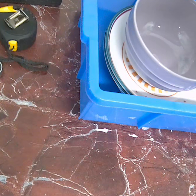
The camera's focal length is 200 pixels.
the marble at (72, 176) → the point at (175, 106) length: 6.3 in
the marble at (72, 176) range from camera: 10.7 in
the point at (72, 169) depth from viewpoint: 10.9 in
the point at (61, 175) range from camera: 10.5 in
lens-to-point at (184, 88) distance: 11.7 in
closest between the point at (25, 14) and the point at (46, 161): the point at (46, 161)
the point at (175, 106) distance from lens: 10.0 in
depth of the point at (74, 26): 15.0 in
